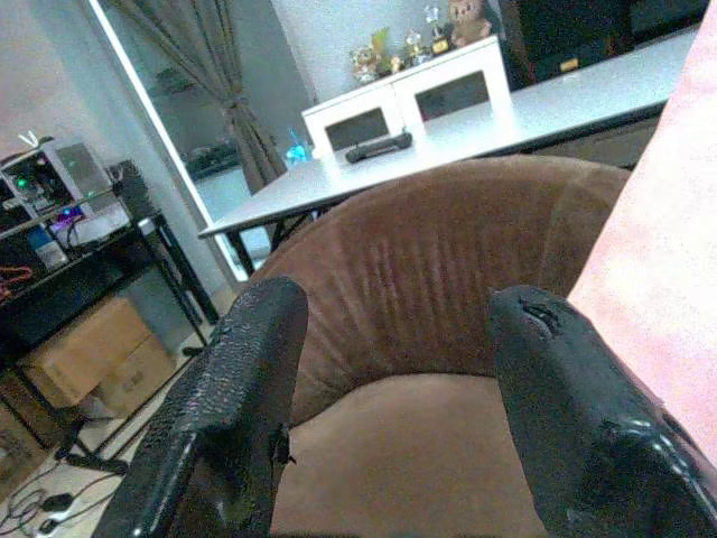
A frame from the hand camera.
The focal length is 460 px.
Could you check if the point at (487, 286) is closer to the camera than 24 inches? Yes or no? no
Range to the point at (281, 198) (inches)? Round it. 49 inches
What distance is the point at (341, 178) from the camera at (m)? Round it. 1.18 metres
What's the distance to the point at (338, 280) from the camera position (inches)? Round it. 36 inches
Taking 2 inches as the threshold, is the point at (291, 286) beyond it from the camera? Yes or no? yes
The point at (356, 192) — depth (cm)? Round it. 103 centimetres
